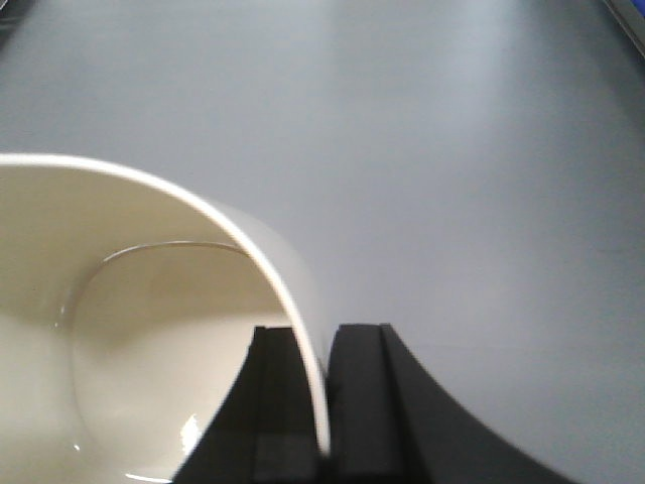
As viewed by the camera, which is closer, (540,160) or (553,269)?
(553,269)

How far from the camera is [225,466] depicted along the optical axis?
7.0 cm

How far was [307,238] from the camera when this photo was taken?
1360 mm

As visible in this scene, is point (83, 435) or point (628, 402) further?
point (628, 402)

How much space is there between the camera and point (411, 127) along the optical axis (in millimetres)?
1628

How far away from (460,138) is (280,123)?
59.3cm

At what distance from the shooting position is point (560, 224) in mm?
1324

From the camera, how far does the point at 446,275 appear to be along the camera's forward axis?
4.096ft

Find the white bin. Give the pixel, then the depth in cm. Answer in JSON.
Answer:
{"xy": [132, 304], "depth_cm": 16.7}

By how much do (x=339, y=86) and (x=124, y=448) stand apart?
174.9 cm

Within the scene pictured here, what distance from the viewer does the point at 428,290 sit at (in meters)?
1.23

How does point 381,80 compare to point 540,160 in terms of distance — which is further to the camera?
point 381,80

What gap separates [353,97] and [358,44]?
34.2 centimetres

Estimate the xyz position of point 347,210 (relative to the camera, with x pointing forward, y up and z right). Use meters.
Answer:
(1.417, 0.037, 0.079)

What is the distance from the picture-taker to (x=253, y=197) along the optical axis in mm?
1477

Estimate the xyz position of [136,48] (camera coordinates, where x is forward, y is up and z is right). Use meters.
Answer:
(2.081, 0.723, -0.758)

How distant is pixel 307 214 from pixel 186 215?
127.3 centimetres

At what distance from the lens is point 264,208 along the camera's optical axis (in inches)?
56.94
